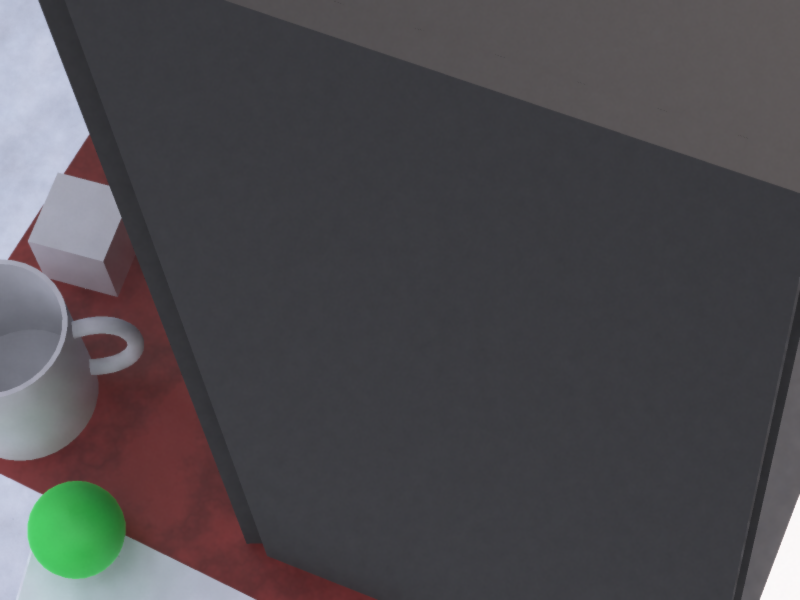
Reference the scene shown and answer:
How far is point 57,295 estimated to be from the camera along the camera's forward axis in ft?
4.272

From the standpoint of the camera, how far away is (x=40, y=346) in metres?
1.390

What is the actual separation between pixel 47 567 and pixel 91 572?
2.5 centimetres

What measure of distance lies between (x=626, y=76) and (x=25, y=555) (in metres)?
1.572

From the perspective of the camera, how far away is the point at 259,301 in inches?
38.15

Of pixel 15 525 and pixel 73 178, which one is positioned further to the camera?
pixel 15 525

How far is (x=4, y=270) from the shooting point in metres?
1.321

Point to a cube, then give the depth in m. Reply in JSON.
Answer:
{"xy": [82, 236], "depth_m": 1.370}

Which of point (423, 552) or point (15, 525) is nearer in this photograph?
point (423, 552)

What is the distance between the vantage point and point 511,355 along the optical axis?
90.6cm

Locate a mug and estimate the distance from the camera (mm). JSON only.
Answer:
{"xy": [67, 376], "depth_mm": 1311}

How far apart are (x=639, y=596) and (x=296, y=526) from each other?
225mm

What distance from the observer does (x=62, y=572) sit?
129.5cm

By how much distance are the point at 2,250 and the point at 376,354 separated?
1437 millimetres

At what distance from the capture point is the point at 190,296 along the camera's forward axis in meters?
0.999

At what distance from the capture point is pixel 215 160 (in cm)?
85.8

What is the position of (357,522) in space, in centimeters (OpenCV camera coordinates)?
(-2.3, 11.8, 119.2)

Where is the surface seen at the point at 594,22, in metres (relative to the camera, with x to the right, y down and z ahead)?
(0.063, -0.090, 0.730)

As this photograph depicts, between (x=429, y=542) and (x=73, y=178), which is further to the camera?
(x=73, y=178)
